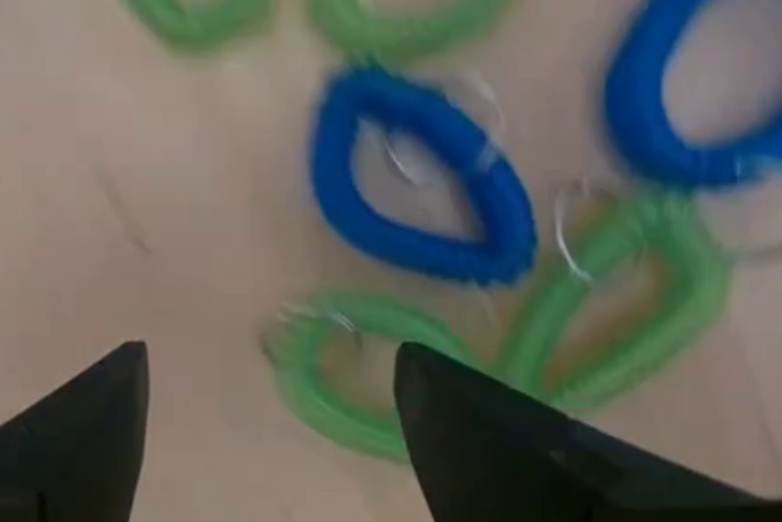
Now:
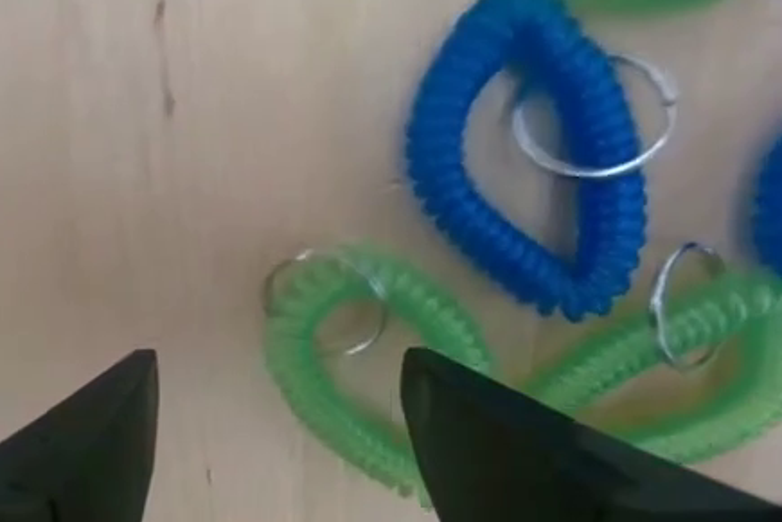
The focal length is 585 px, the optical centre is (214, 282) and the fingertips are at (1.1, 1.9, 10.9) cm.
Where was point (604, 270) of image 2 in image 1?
[512, 238]
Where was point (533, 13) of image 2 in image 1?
[364, 84]
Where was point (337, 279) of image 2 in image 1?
[310, 326]
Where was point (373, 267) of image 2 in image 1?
[334, 307]
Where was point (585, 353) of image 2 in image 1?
[534, 307]
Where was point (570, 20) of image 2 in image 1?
[394, 78]
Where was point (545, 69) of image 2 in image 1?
[394, 113]
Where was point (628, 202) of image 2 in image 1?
[500, 182]
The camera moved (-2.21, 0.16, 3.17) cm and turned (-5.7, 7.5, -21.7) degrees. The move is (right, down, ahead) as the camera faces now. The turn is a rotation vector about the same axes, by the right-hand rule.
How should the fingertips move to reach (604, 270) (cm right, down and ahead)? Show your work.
Match in image 1: (512, 238)
Lens distortion: small
Corrected for the turn = (512, 238) rotated by (5.7, -7.5, 21.7) degrees = (429, 278)
Parallax in x = 429 - 604 = -175 px
Pixels from centre = 429 - 214 = 215 px
Depth = (focal length × move right - pixels from centre × move ahead) / parallax = (585 × (-2.21) - 215 × 3.17) / (-175) = (-1292.85 - 681.55) / (-175) = -1974.4 / (-175) = 11.3 cm
Right of the camera = (x - centre x) × depth / focal length = (604 - 214) × 11.3 / 585 = 7.5 cm
Down from the camera = (y - centre y) × depth / focal length = (270 - 282) × 11.3 / 585 = -0.2 cm
Offset = (right, down, depth) - fingertips = (7.5, -0.2, 11.3) - (1.1, 1.9, 10.9) = (6.4, -2.1, 0.4) cm
Between the fingers? no
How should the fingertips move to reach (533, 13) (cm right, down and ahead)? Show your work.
Match in image 1: (364, 84)
Lens distortion: small
Corrected for the turn = (364, 84) rotated by (5.7, -7.5, 21.7) degrees = (363, 82)
Parallax in x = 363 - 533 = -170 px
Pixels from centre = 363 - 214 = 149 px
Depth = (focal length × move right - pixels from centre × move ahead) / parallax = (585 × (-2.21) - 149 × 3.17) / (-170) = (-1292.85 - 472.33) / (-170) = -1765.18 / (-170) = 10.4 cm
Right of the camera = (x - centre x) × depth / focal length = (533 - 214) × 10.4 / 585 = 5.7 cm
Down from the camera = (y - centre y) × depth / focal length = (13 - 282) × 10.4 / 585 = -4.8 cm
Offset = (right, down, depth) - fingertips = (5.7, -4.8, 10.4) - (1.1, 1.9, 10.9) = (4.6, -6.7, -0.5) cm
Between the fingers? no
